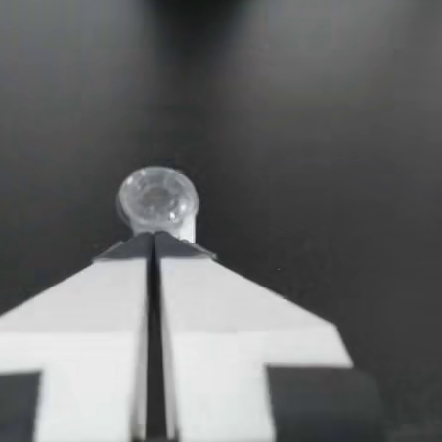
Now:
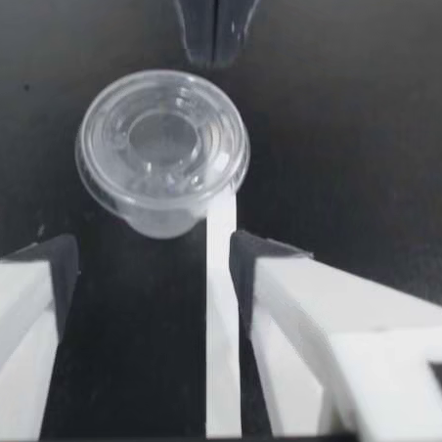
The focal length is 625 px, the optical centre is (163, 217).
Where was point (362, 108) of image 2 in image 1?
[260, 193]
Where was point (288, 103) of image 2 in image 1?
[223, 190]
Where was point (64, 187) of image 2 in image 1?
[108, 226]
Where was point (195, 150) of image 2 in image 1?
[172, 201]
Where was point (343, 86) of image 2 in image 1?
[252, 183]
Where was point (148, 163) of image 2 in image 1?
[151, 207]
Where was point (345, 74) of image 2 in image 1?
[253, 177]
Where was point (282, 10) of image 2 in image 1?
[222, 145]
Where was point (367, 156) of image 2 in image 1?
[261, 216]
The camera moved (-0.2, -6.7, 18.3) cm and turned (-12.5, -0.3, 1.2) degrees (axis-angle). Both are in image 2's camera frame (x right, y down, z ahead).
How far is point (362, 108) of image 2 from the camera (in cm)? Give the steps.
Same point in image 1: (260, 193)
Lens distortion: small
With the camera's turn undone = (260, 193) rotated by (12.5, 0.3, -1.2) degrees = (265, 51)
Shift in x = 265 − 362 = -97 px
Pixels from centre = 265 − 163 = 102 px
Depth = (focal length × move right − pixels from centre × move ahead) / shift = (625 × (-0.2) − 102 × 18.3) / (-97) = (-125 − 1866.6) / (-97) = -1991.6 / (-97) = 20.5 cm
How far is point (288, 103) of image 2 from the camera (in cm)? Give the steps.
Same point in image 1: (223, 190)
Lens distortion: small
With the camera's turn undone = (223, 190) rotated by (12.5, 0.3, -1.2) degrees = (226, 48)
Shift in x = 226 − 288 = -62 px
Pixels from centre = 226 − 163 = 63 px
Depth = (focal length × move right − pixels from centre × move ahead) / shift = (625 × (-0.2) − 63 × 18.3) / (-62) = (-125 − 1152.9) / (-62) = -1277.9 / (-62) = 20.6 cm
